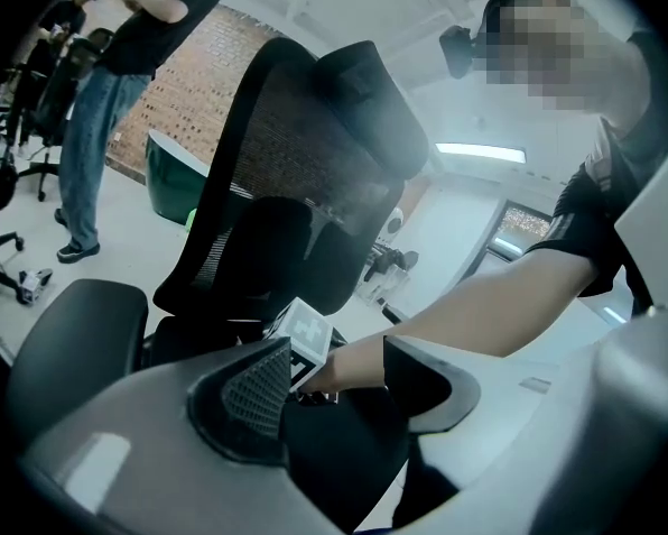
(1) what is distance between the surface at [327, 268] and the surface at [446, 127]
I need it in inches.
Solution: The distance is about 111.9 inches.
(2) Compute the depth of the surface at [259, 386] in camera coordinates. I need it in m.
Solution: 0.084 metres or so.
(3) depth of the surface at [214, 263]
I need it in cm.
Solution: It's roughly 25.9 centimetres from the lens.
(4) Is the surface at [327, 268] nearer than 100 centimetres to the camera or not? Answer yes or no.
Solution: Yes
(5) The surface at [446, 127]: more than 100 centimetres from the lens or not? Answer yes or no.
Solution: Yes
